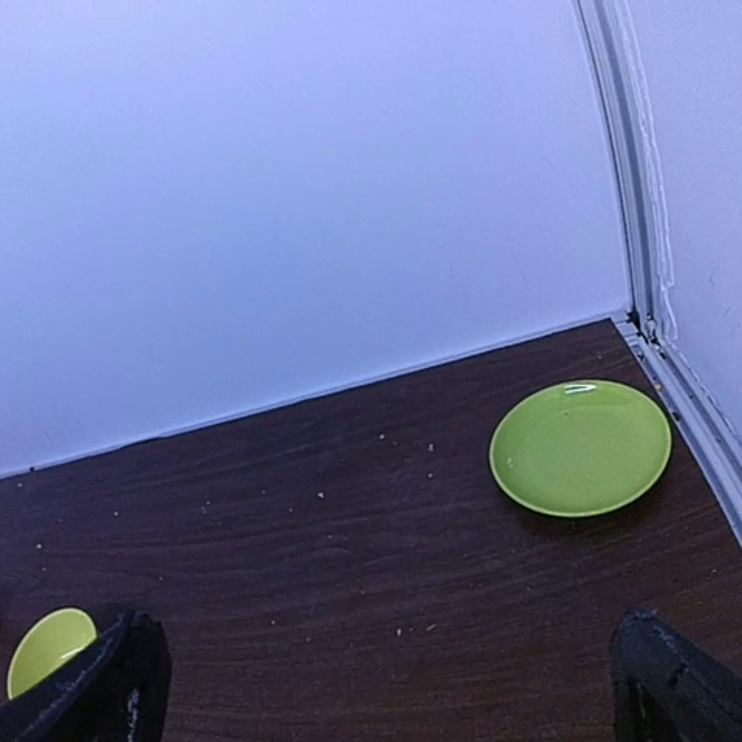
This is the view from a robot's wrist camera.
Query: which direction should the robot hand go, and how much, to face the green bowl near (67, 629) straight on
Use m. Round it.
Result: 0.29 m to the left, then 0.29 m down.
Query: With 0.41 m more along my pointing direction, would I still be short of the green plate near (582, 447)?
Result: Nope.
Query: How far ahead of the fingertips is the green bowl near (67, 629), measured along the gripper's pointing direction in m? Round it.
Result: 0.19 m.
Query: What side-to-side motion aligns the claw with the green plate in m? Round it.
Result: 0.16 m to the right.
